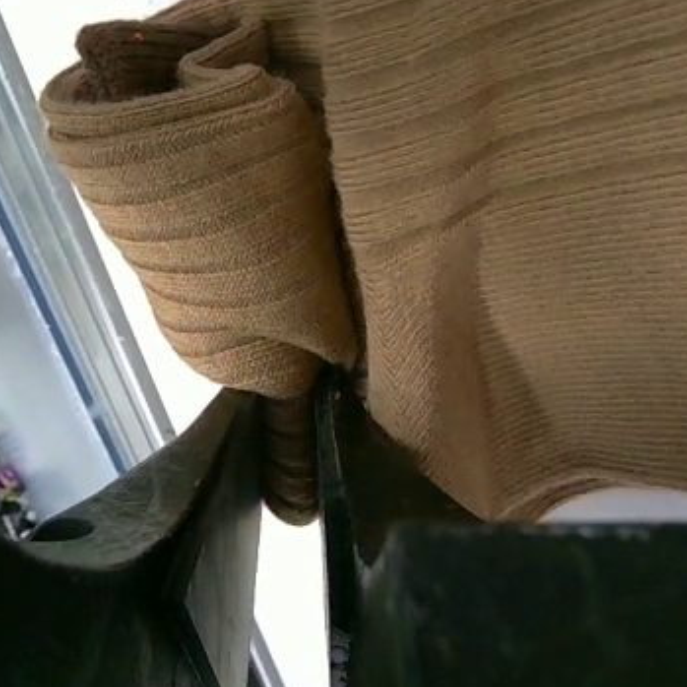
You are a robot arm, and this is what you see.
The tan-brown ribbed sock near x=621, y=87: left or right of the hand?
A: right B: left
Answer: A: right
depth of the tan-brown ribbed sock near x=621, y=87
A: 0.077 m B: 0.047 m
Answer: A: 0.077 m
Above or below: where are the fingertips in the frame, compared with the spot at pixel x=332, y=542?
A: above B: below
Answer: A: above
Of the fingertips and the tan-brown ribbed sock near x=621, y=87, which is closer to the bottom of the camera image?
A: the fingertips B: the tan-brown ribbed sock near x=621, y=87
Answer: A: the fingertips
